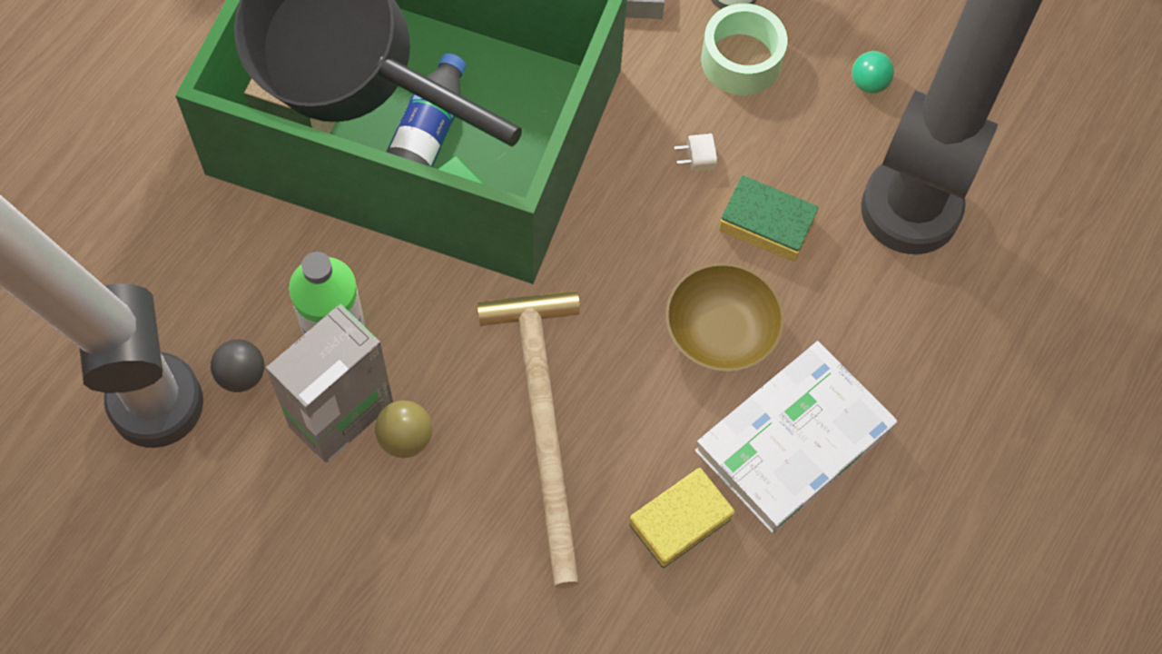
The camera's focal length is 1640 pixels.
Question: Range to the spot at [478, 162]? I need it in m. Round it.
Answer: 1.9 metres.

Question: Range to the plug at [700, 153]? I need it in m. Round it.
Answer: 1.9 metres.

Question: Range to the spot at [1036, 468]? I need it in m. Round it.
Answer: 1.8 metres.

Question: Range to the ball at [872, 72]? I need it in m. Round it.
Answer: 1.9 metres.

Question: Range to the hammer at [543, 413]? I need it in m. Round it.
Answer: 1.7 metres.

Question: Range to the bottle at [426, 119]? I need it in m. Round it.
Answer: 1.8 metres.

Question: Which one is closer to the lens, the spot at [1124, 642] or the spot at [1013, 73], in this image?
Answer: The spot at [1124, 642].

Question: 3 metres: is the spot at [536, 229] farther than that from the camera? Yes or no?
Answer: No.

